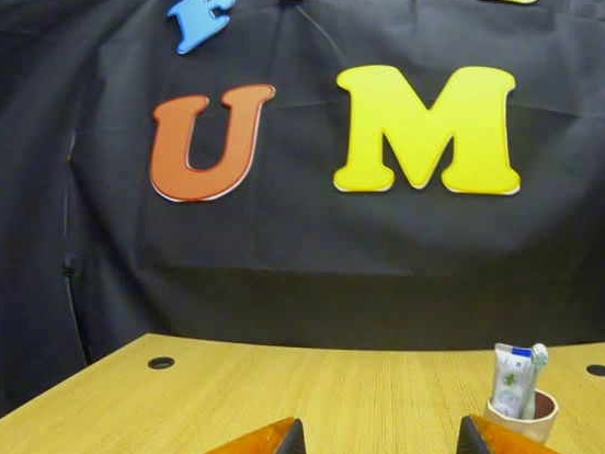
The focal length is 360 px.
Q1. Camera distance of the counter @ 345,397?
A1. approximately 393 mm

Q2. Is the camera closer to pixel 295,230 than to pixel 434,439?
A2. no

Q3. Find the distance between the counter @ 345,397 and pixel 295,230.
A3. approximately 285 mm

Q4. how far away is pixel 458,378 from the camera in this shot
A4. approximately 403 mm

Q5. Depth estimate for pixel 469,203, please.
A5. approximately 463 mm

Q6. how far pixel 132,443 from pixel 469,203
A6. approximately 569 mm

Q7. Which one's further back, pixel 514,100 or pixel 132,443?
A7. pixel 514,100

